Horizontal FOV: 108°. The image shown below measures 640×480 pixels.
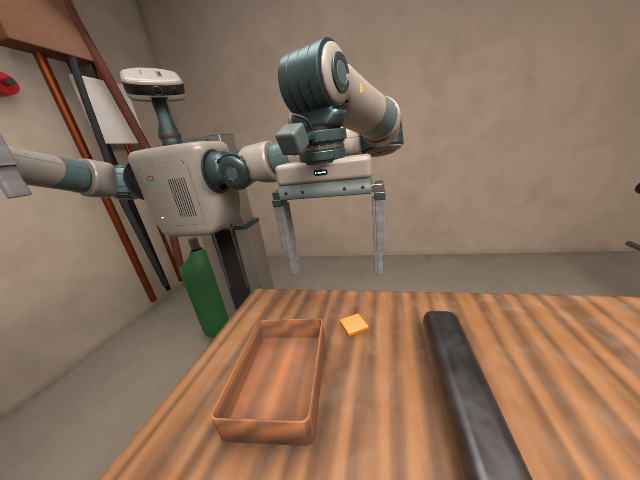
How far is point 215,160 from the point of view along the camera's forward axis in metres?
0.69

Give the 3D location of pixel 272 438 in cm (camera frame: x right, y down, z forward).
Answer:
(-6.0, 25.0, 29.3)

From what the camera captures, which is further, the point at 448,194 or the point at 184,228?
the point at 448,194

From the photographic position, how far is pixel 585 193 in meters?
1.98

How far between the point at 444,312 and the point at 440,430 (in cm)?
18.3

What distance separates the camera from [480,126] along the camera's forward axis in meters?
1.96

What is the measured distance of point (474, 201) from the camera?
2.19 metres

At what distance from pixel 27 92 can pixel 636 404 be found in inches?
108.72

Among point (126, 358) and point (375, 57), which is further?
point (375, 57)

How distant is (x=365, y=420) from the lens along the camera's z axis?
314 mm

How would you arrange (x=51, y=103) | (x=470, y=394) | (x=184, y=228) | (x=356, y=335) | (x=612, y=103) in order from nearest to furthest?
(x=470, y=394), (x=356, y=335), (x=184, y=228), (x=51, y=103), (x=612, y=103)

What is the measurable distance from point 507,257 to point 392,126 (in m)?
2.47

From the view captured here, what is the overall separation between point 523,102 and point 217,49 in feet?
8.75

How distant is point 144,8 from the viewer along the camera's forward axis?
84.95 inches

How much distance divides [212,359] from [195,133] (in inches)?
107.89

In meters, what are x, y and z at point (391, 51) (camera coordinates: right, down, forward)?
(0.581, -1.533, 1.893)

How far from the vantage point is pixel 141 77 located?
0.64 metres

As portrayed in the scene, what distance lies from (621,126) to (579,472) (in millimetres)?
2766

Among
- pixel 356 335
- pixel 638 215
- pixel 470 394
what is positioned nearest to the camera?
pixel 470 394

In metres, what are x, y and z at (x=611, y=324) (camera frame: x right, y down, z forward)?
(0.507, 0.147, 0.405)

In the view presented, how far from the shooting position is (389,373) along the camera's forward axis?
0.37m

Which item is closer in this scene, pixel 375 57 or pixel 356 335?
pixel 356 335

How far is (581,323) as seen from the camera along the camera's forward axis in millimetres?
415
